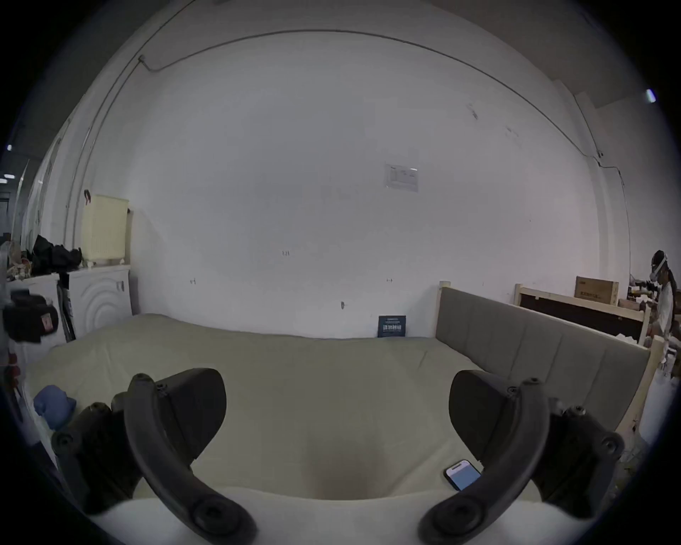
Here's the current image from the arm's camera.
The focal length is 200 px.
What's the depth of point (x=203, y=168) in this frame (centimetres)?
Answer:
103.0
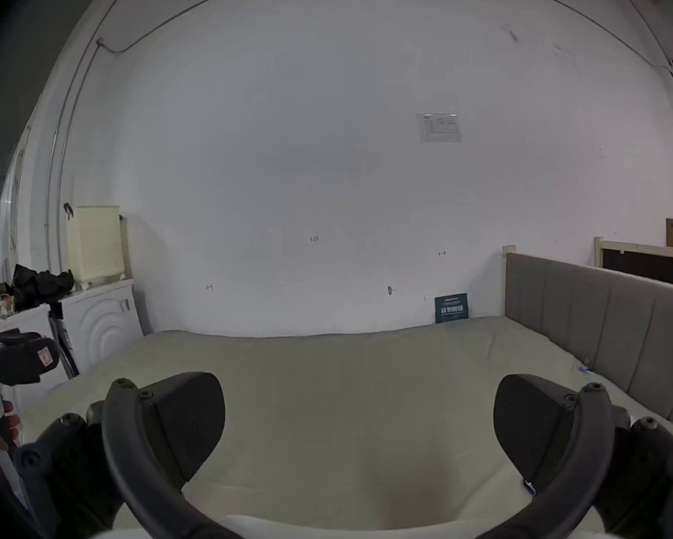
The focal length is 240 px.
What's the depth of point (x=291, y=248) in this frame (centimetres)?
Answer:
117.3
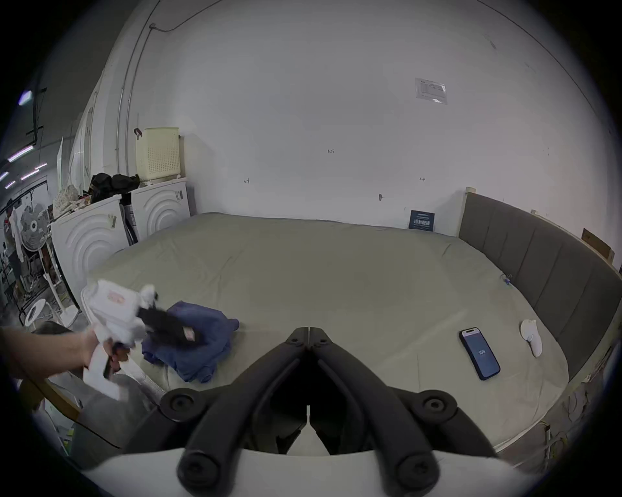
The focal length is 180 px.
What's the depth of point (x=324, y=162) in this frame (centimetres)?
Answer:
111.9
